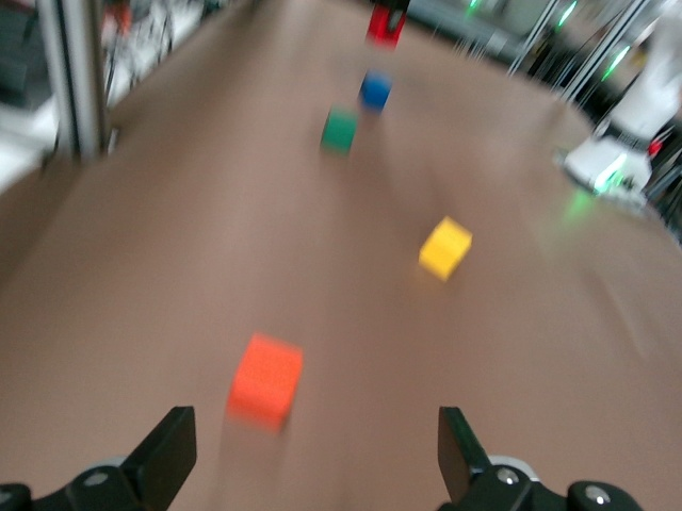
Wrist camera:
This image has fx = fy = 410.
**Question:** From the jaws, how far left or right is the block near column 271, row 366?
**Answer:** 53 millimetres left

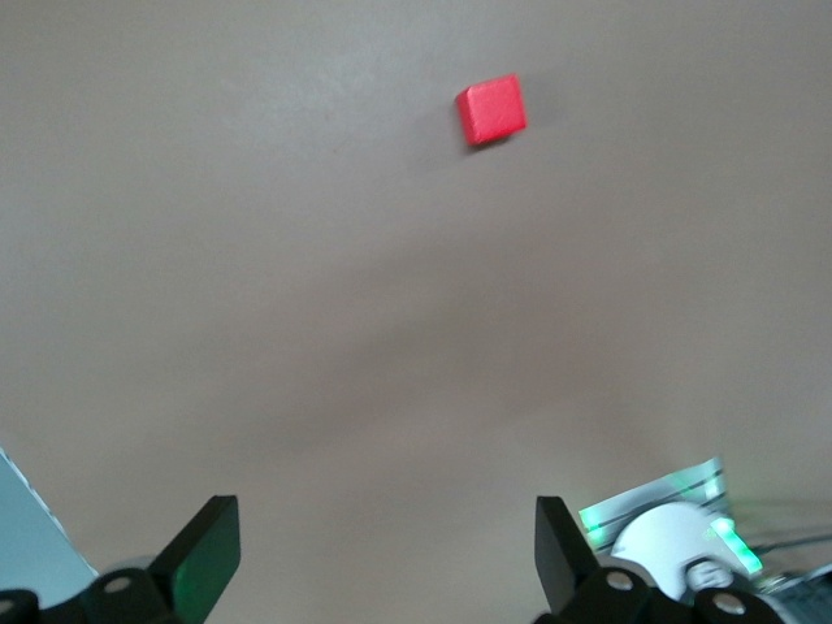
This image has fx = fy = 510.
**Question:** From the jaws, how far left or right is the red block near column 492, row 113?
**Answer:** 76 millimetres right

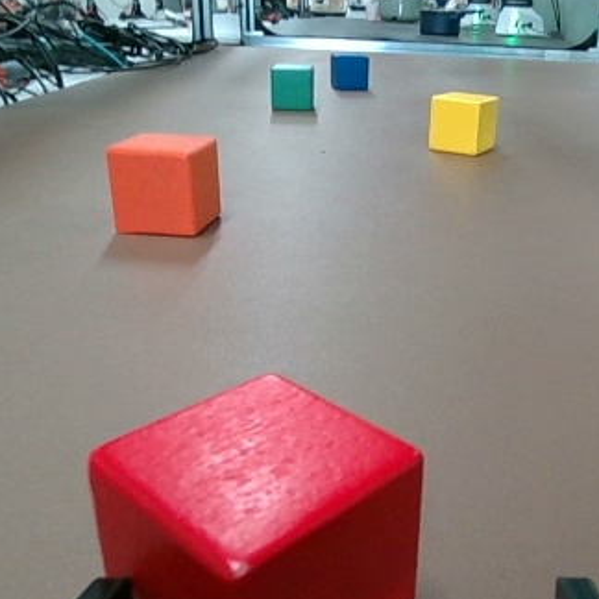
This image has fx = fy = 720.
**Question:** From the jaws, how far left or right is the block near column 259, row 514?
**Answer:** 12 millimetres left

